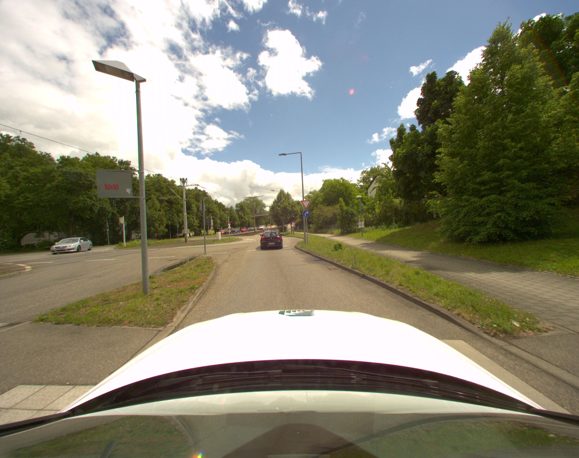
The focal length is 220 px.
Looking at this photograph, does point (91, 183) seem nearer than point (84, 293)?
No

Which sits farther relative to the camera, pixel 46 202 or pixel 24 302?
pixel 46 202

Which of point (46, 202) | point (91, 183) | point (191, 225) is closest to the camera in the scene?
point (46, 202)

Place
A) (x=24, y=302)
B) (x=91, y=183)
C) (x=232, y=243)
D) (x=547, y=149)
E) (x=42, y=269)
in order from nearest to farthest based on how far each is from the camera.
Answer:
(x=24, y=302)
(x=547, y=149)
(x=42, y=269)
(x=232, y=243)
(x=91, y=183)

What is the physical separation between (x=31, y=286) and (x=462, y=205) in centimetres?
1674

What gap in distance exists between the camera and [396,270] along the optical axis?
6.51 m

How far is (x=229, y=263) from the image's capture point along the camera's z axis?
33.4ft

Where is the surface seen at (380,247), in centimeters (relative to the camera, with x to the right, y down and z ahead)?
(515, 116, 1286)

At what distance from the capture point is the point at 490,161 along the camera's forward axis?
9.00 m

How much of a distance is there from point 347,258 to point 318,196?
36.3 m

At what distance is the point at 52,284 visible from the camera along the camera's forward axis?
683 cm

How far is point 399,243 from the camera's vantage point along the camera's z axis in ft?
44.0

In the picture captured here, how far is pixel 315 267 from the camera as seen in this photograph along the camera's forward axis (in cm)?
864

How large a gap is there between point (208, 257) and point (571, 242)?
1367cm

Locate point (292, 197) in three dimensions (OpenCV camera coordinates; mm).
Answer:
(-288, -5452, 39955)

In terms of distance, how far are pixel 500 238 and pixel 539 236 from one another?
1.12 m

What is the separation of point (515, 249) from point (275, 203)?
1655 inches

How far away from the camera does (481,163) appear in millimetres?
9391

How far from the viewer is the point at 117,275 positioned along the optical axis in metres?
8.12

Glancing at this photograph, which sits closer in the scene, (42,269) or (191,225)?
(42,269)

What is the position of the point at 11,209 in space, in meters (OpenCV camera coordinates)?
(-37.81, -2.42, 28.98)

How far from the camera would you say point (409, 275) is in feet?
18.5

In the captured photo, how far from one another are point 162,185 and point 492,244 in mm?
57522
